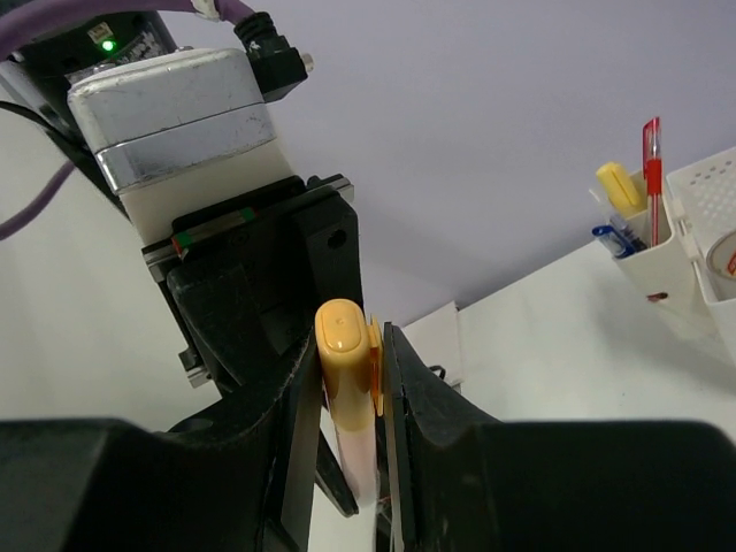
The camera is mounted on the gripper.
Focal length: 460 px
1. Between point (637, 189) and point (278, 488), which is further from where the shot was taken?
Point (637, 189) is more distant.
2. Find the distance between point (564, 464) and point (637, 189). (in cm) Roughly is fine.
The distance is about 41 cm.
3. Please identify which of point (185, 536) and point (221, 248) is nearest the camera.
That would be point (185, 536).
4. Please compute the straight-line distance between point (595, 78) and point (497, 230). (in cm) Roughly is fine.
I'd say 23 cm.
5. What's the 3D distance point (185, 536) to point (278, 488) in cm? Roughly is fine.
About 3 cm apart.
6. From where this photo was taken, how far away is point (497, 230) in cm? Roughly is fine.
Estimated at 66 cm.
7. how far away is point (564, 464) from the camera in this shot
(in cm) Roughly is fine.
3 cm or so.
